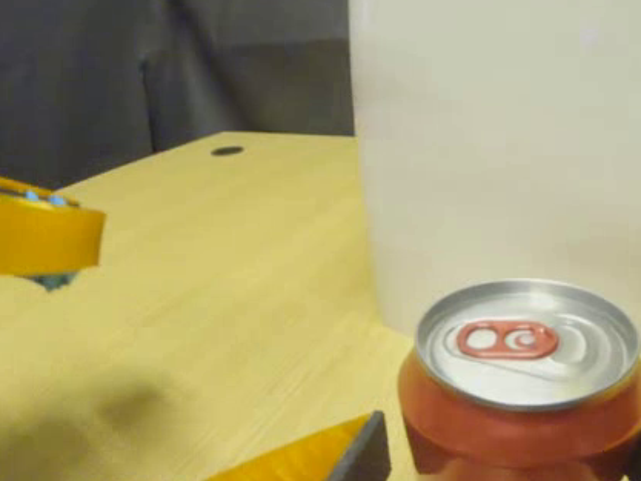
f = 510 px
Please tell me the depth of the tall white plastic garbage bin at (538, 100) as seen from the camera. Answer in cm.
20.1 cm
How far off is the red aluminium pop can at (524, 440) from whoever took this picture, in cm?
9.2 cm
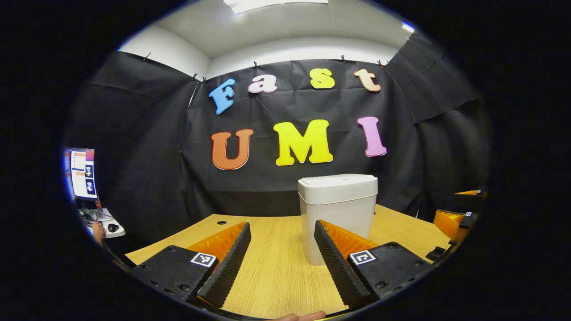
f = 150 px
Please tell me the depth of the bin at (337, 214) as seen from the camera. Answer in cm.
27.1 cm
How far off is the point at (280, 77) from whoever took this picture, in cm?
89.1 cm
